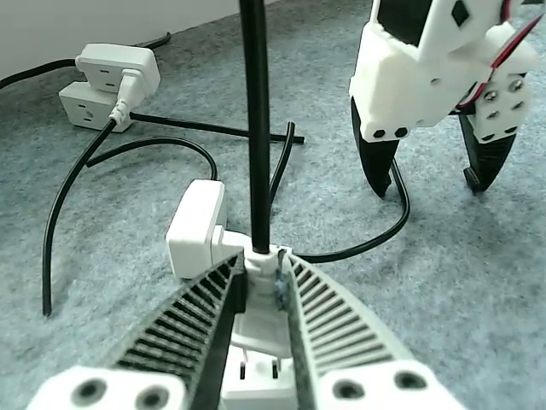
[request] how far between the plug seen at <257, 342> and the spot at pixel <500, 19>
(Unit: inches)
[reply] 5.6 inches
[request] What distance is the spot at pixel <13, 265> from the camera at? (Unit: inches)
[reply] 8.2 inches
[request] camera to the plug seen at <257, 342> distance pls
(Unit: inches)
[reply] 5.0 inches
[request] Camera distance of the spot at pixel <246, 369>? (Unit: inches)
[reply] 5.3 inches
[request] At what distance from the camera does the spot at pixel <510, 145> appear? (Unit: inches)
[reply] 7.8 inches
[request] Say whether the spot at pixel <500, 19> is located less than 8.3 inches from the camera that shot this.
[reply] Yes
